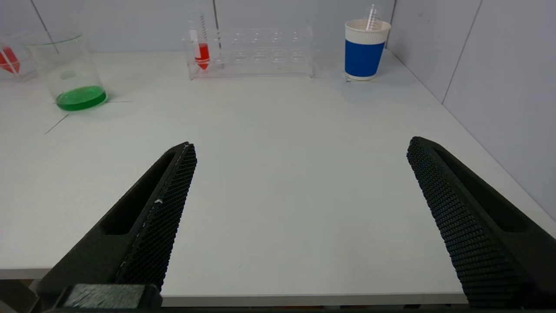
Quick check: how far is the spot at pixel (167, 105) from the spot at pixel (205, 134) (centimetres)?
That's roughly 12.0 cm.

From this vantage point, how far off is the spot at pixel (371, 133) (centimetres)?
About 39.0 cm.

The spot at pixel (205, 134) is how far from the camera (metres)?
Depth: 0.394 m.

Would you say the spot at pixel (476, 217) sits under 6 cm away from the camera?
nope

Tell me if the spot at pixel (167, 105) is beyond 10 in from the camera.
yep

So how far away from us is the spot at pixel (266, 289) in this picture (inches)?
Approximately 8.7 in.

